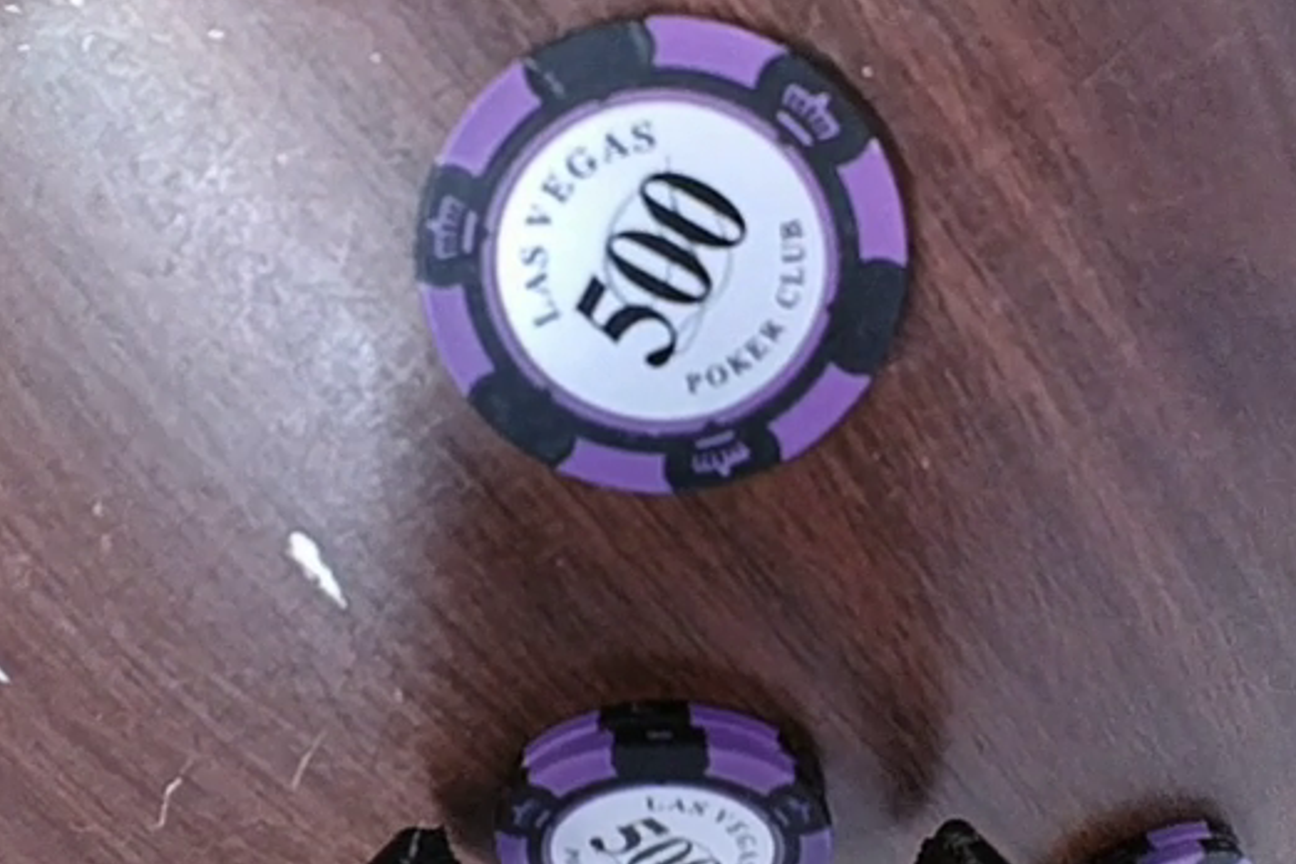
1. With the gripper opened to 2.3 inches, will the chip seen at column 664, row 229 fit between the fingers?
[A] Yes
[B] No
A
